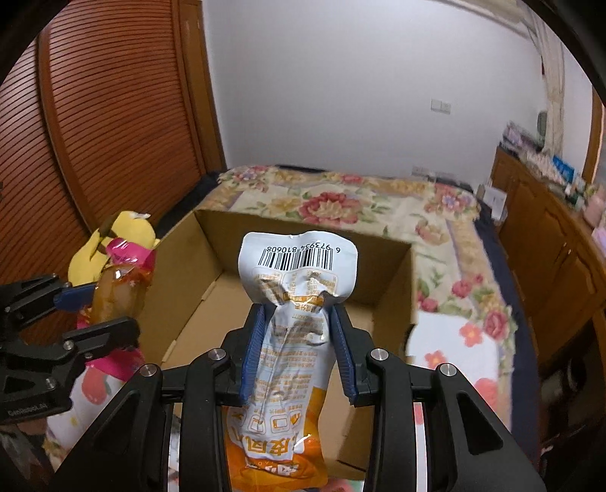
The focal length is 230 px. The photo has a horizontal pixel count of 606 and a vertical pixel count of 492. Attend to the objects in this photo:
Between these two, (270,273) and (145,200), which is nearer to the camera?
(270,273)

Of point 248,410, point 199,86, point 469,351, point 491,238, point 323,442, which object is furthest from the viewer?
point 199,86

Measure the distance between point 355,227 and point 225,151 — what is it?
1810 millimetres

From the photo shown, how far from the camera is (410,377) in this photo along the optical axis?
68 mm

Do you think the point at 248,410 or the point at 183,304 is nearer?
the point at 248,410

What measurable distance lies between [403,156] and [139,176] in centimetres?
188.0

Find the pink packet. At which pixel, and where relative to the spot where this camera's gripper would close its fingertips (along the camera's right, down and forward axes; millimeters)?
(125, 257), offset (-117, -32, -2)

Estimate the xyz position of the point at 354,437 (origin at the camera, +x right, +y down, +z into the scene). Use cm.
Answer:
(6.0, 19.7, 18.1)

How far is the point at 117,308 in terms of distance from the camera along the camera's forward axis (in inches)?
4.37

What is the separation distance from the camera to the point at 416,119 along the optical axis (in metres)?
1.454

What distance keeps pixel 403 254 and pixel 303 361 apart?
192 millimetres

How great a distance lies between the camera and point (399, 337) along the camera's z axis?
18.9 centimetres

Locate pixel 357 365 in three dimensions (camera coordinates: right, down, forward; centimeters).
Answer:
(2.2, 4.2, 7.5)

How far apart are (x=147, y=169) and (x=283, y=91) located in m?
1.367

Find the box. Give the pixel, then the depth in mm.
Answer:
(204, 265), 349 mm

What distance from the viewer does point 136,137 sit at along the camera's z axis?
2.273 ft

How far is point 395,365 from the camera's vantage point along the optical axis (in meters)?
0.072

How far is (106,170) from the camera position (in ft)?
1.984

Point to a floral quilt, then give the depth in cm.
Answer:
[341, 204], 103.1 cm

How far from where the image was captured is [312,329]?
11.0cm
